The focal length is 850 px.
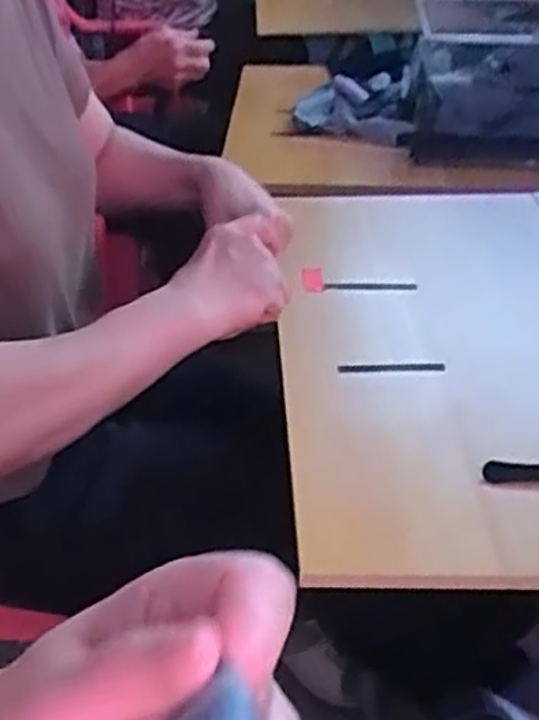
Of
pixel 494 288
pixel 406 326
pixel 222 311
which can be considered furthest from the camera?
pixel 494 288

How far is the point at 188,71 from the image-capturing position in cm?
154.4

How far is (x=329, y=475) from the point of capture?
63.3cm

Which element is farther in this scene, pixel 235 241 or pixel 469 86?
pixel 469 86

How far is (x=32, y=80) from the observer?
2.364ft

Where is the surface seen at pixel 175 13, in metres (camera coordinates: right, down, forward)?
(-0.293, -1.037, 2.733)

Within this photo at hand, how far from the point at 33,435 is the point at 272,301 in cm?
23.2

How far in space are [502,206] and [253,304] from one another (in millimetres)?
524

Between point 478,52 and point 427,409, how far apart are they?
985mm

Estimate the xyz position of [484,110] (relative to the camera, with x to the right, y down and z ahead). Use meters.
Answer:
(0.339, -0.391, 1.471)

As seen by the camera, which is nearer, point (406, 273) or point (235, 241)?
point (235, 241)

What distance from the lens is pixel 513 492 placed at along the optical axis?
591 mm

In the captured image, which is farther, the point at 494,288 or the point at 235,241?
the point at 494,288

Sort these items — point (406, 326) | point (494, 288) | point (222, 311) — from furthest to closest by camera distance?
point (494, 288), point (406, 326), point (222, 311)

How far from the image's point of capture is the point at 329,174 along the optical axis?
1409 mm

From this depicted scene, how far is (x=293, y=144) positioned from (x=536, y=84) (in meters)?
0.397

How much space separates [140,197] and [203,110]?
180.9 centimetres

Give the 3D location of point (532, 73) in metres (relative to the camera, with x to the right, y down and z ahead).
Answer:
(0.407, -0.441, 1.461)

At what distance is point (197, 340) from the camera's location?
0.611 metres

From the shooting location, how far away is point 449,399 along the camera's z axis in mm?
686

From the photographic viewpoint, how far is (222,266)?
67.9 cm

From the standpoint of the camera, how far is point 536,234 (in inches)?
39.77

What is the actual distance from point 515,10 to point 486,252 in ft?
4.701
